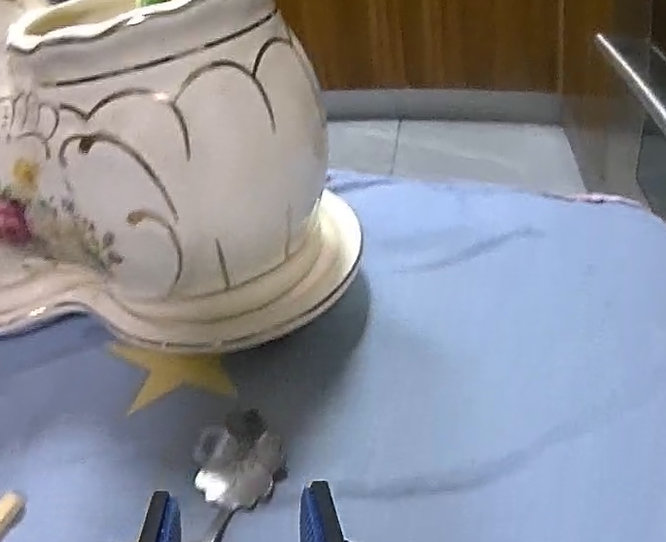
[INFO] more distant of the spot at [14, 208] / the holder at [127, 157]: spot at [14, 208]
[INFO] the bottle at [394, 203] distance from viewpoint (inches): no bottle visible
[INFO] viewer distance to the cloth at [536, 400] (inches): 6.7
